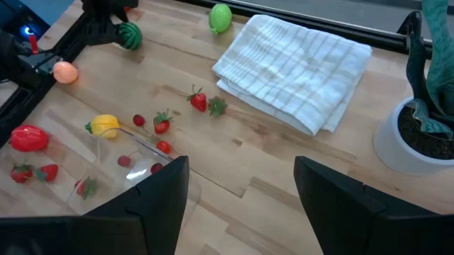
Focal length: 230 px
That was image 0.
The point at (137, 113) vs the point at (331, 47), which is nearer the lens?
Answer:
The point at (331, 47)
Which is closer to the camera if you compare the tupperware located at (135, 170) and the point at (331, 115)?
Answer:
The point at (331, 115)
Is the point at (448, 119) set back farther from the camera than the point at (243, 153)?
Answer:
Nope
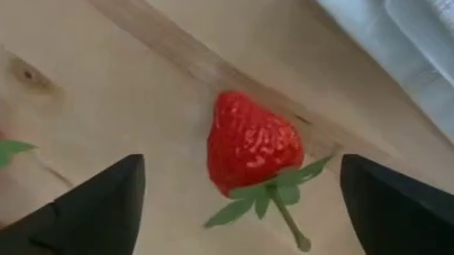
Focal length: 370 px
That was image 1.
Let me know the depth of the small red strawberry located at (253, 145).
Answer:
About 11.1cm
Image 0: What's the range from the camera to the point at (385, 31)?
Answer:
About 42.5cm
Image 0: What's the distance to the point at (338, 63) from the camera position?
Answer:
About 39.6cm
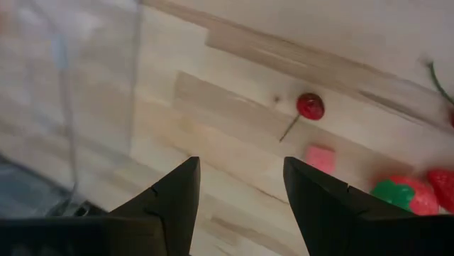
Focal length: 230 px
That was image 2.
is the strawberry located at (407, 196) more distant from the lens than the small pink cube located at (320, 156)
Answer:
Nope
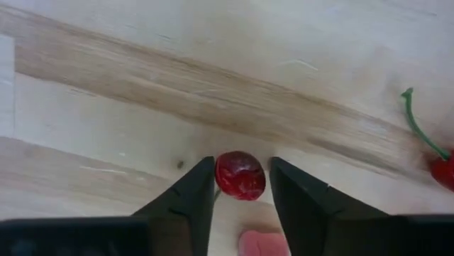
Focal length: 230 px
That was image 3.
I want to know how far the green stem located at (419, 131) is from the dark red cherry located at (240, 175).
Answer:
About 8.8cm
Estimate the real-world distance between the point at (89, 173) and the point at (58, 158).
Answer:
About 1.5cm
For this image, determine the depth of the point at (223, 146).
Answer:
About 10.7cm
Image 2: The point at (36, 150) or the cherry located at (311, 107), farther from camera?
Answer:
The point at (36, 150)
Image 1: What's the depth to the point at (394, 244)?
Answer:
About 8.4cm
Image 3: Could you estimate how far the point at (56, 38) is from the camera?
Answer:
About 8.6cm
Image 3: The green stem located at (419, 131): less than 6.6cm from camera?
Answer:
Nope
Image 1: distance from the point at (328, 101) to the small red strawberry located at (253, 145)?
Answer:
About 3.9cm
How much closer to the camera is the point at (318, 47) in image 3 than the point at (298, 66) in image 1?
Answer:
3.7cm
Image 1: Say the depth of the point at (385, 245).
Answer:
About 8.8cm
